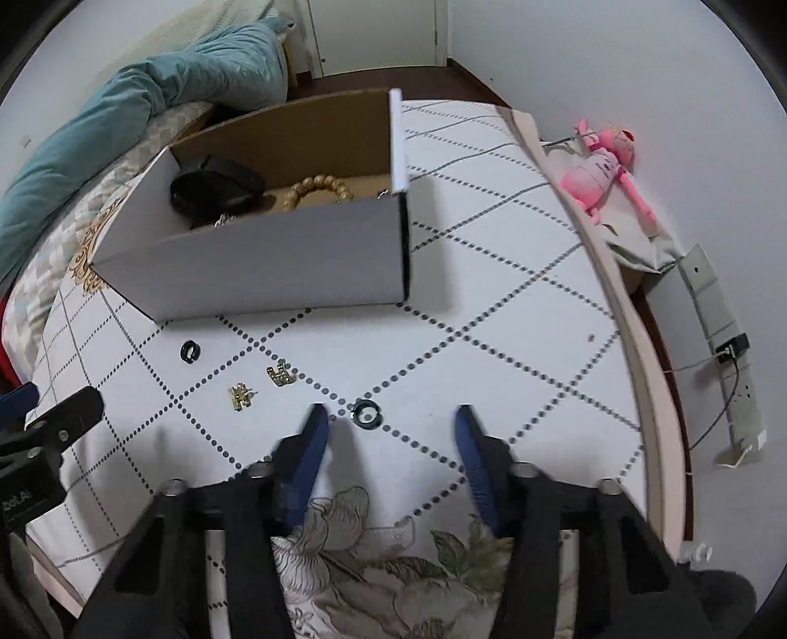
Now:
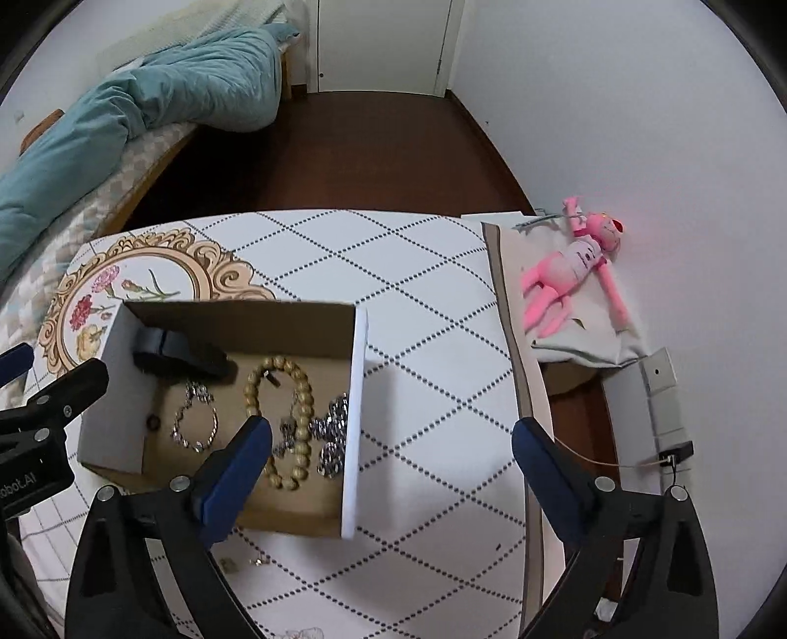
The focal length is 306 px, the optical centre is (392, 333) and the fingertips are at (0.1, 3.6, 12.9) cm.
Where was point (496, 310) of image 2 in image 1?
[520, 148]
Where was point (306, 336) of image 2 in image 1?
[342, 150]
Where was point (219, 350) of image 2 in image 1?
[257, 174]
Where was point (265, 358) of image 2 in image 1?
[304, 179]
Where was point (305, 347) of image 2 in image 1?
[343, 166]
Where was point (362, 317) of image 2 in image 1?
[396, 99]
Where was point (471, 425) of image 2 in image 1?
[522, 214]
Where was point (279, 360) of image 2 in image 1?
[319, 178]
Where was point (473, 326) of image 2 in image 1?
[502, 153]
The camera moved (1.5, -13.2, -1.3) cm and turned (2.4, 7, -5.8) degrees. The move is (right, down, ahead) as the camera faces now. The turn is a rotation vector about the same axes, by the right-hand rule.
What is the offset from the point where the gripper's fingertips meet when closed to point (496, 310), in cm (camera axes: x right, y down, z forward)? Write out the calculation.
In image 1: (520, 148)
Lens distortion: too large to triangulate
Estimated depth ≈ 26.4 cm
Right of the camera ≈ 9.4 cm
Down from the camera ≈ -2.0 cm
Offset = (right, down, depth) − fingertips = (9.4, -2.0, 26.4) − (0.1, 3.6, 12.9) = (9.3, -5.6, 13.5) cm
Between the fingers? no
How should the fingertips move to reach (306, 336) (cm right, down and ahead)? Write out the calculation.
In image 1: (342, 150)
Lens distortion: too large to triangulate
Estimated depth ≈ 19.3 cm
Right of the camera ≈ -5.6 cm
Down from the camera ≈ 0.2 cm
Offset = (right, down, depth) − fingertips = (-5.6, 0.2, 19.3) − (0.1, 3.6, 12.9) = (-5.7, -3.4, 6.4) cm
Between the fingers? no
